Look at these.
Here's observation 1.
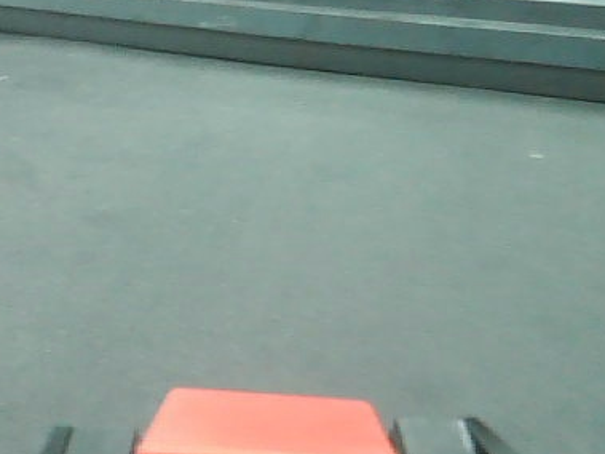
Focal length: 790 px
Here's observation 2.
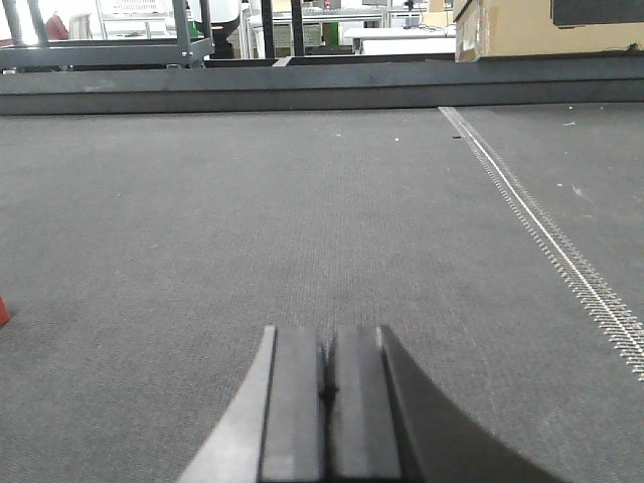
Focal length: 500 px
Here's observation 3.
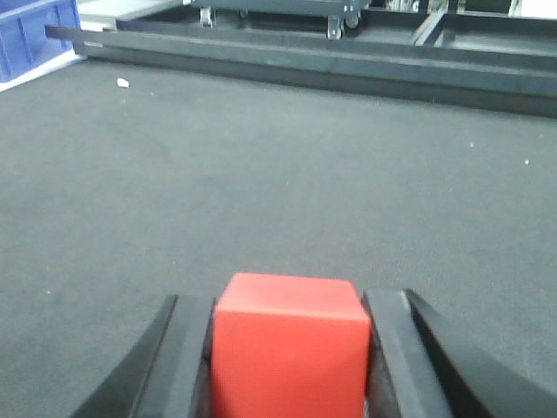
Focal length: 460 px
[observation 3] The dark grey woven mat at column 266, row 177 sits 73.7 centimetres from the camera.
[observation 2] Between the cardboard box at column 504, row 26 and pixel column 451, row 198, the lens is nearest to pixel column 451, row 198.
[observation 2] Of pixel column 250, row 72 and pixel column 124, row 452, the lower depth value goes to pixel column 124, row 452.
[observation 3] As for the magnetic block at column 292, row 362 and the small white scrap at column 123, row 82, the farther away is the small white scrap.
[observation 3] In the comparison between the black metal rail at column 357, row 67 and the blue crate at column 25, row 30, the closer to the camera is the black metal rail.
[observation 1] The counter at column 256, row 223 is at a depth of 74.6 centimetres.
